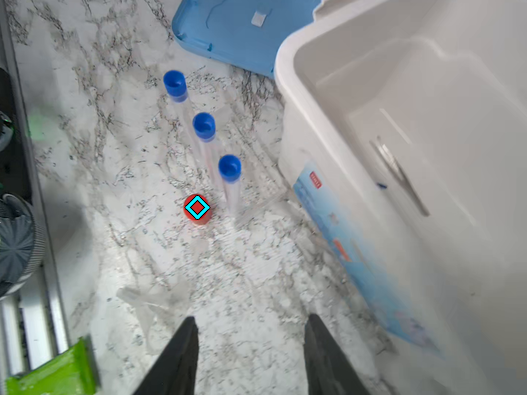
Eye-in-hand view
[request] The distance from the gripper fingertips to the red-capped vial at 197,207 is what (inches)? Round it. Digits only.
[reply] 8
